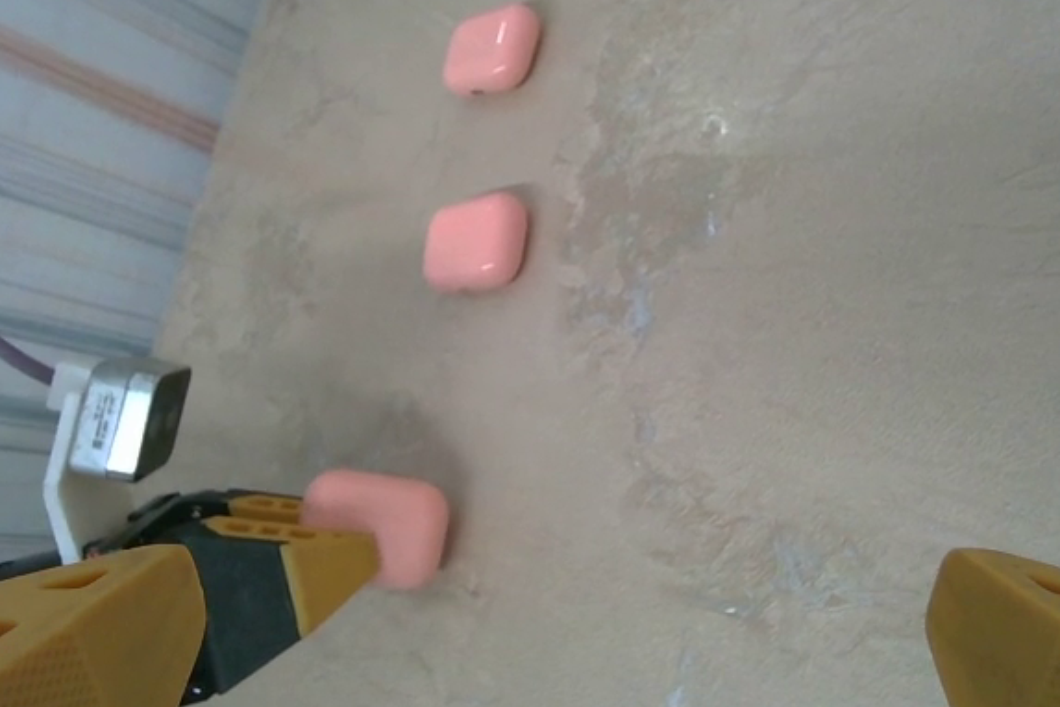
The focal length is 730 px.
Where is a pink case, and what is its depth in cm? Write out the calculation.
Location: (494, 45)
Edges: (486, 13), (496, 92)
Apparent span = √((496 − 486)² + (92 − 13)²) = 80 px
Actual span ≈ 4.2 cm
Distance from the camera = focal length × actual span ÷ apparent span = 730 × 4.2 ÷ 80 = 38.3 cm
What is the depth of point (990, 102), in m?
0.212
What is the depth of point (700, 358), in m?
0.257
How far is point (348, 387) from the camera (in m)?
0.409
